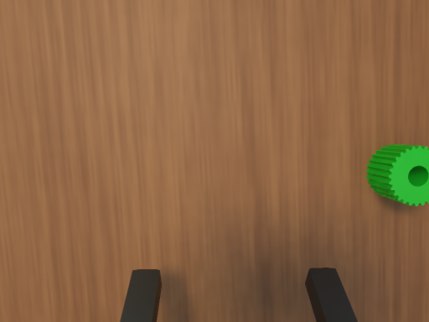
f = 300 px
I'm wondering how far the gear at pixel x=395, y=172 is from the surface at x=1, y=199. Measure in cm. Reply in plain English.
Around 16.7 cm.

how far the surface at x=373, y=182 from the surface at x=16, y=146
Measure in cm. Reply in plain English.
The distance is about 15.8 cm.

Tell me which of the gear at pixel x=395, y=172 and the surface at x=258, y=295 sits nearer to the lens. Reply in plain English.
That's the gear at pixel x=395, y=172.

